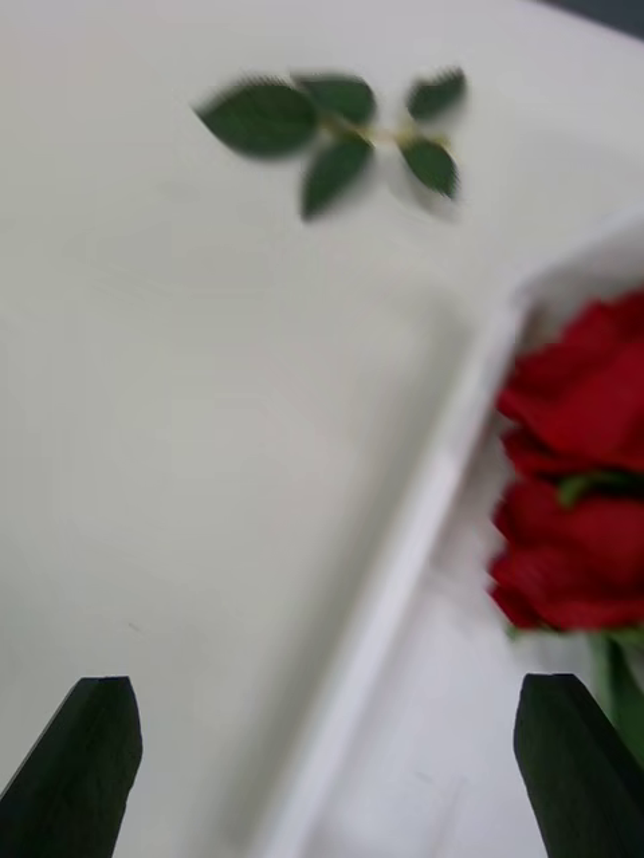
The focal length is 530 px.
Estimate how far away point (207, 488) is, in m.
0.277
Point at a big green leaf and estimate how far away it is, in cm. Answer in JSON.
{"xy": [254, 117], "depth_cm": 30.8}
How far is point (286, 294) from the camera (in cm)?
29.3
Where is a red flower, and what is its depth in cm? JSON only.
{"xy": [596, 561], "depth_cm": 19.8}
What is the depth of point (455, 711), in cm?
24.8
